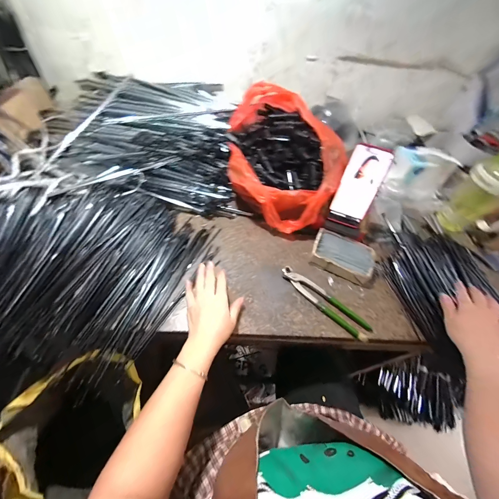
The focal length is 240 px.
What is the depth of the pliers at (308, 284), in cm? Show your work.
Edges: (281, 269), (368, 337)
Physical span across the line of sight ~ 22.0 cm
Span in pixels = sqrt((368 - 281)**2 + (337 - 269)**2) = 110 px
Distance from the camera = focal length * physical span / span in pixels = 240 * 22.0 / 110 = 48.0 cm
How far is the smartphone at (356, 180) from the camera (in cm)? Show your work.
Edges: (377, 147), (343, 224)
Physical span across the line of sight ~ 17.7 cm
Span in pixels = sqrt((377 - 343)**2 + (224 - 147)**2) = 84 px
Distance from the camera = focal length * physical span / span in pixels = 240 * 17.7 / 84 = 50.6 cm
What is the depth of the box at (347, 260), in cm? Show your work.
Edges: (313, 244), (374, 270)
Physical span across the line of sight ~ 14.8 cm
Span in pixels = sqrt((374 - 313)**2 + (270 - 244)**2) = 66 px
Distance from the camera = focal length * physical span / span in pixels = 240 * 14.8 / 66 = 53.8 cm
